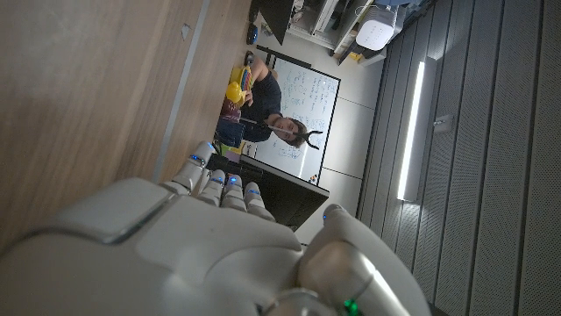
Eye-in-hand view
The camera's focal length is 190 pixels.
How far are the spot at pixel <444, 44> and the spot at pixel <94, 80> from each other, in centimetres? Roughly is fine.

It comes to 253 cm.

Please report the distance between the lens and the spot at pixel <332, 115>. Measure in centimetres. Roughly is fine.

Estimated at 223 cm.

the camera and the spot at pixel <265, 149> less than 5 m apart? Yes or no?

yes

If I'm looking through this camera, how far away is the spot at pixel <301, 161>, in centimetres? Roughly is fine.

I'd say 213 cm.

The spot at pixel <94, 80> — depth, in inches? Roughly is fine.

Somewhere near 5 in.

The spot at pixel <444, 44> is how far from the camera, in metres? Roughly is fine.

1.78 m from the camera.

